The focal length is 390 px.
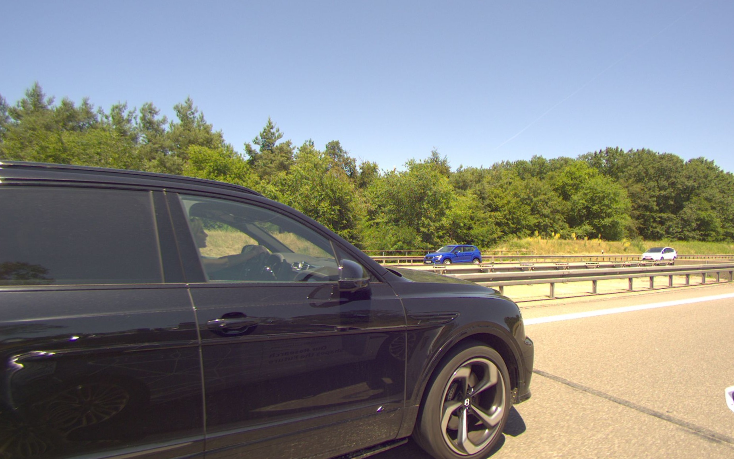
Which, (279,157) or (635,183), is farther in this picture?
(635,183)

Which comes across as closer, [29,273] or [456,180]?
[29,273]

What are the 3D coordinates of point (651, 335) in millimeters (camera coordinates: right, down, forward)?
(4466, 1596, 6163)

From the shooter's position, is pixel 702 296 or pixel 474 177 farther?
pixel 474 177

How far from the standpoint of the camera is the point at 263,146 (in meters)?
48.9

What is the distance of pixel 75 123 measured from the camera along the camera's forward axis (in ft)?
131

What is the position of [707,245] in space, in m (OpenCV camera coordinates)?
(61.00, 2.78, 70.31)

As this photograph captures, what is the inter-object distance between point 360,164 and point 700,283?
6606cm

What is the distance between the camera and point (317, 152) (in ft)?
139

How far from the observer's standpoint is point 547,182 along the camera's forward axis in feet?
227

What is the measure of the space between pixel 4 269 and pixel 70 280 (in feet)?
1.78

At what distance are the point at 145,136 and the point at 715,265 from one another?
4874cm

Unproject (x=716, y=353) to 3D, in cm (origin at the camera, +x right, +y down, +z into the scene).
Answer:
(472, 160, 530)

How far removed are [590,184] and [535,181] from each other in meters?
11.1

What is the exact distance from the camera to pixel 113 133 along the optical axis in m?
34.3

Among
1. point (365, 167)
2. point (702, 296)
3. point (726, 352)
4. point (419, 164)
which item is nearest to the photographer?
point (726, 352)

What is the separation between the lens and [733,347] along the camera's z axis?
549 centimetres

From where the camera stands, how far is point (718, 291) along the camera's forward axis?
11.6 m

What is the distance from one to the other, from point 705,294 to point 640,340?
7.56 meters

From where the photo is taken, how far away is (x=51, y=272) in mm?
2483

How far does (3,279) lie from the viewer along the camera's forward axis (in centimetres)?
208

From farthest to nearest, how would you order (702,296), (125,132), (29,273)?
(125,132) → (702,296) → (29,273)

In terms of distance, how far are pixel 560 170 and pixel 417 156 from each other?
125 feet
